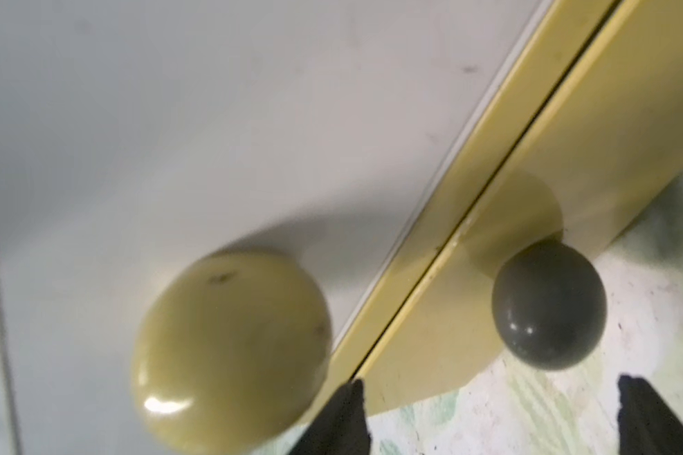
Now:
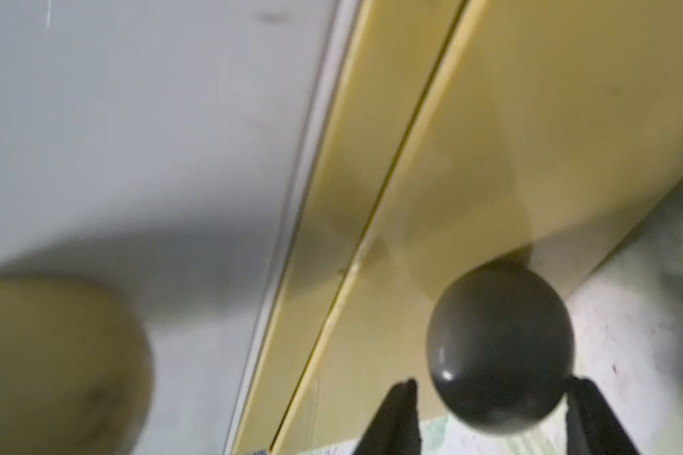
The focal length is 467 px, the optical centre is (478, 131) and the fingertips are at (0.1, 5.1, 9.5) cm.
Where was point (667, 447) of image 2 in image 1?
[666, 379]
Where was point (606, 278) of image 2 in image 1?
[612, 254]
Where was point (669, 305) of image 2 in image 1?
[664, 271]
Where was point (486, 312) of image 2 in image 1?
[543, 277]
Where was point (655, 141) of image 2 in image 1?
[667, 147]
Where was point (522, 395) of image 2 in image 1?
[571, 337]
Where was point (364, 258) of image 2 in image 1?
[461, 236]
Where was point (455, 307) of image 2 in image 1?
[519, 275]
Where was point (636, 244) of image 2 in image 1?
[637, 227]
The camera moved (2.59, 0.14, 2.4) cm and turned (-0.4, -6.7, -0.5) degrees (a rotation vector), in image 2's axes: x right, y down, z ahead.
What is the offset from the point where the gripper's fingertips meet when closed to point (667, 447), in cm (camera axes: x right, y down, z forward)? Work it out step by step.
Match in image 1: (666, 379)
Lens distortion: small
Without the rotation = (666, 379) rotated by (0.4, 6.7, 0.5) degrees = (730, 391)
Parallax in x = 730 - 667 = 63 px
Pixels from centre = 730 - 478 = 252 px
Depth = (focal length * move right - pixels from centre * move ahead) / parallax = (467 * 2.59 - 252 * 2.4) / 63 = (1209.53 - 604.8) / 63 = 604.73 / 63 = 9.6 cm
Right of the camera ≈ 3.9 cm
Down from the camera ≈ 6.1 cm
Offset = (right, down, depth) - fingertips = (3.9, 6.1, 9.6) - (0.1, 5.1, 9.5) = (3.8, 1.0, 0.1) cm
If I closed now, would that point be between the fingertips? maybe
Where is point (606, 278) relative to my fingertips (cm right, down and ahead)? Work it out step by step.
Match in image 1: (612, 254)
Lens distortion: small
Without the rotation = (612, 254) rotated by (0.4, 6.7, 0.5) degrees = (672, 257)
Parallax in x = 672 - 606 = 66 px
Pixels from centre = 672 - 478 = 194 px
Depth = (focal length * move right - pixels from centre * move ahead) / parallax = (467 * 2.59 - 194 * 2.4) / 66 = (1209.53 - 465.6) / 66 = 743.93 / 66 = 11.3 cm
Right of the camera ≈ 3.1 cm
Down from the camera ≈ 3.3 cm
Offset = (right, down, depth) - fingertips = (3.1, 3.3, 11.3) - (0.1, 5.1, 9.5) = (3.0, -1.8, 1.8) cm
If I closed now, would that point be between the fingertips? no
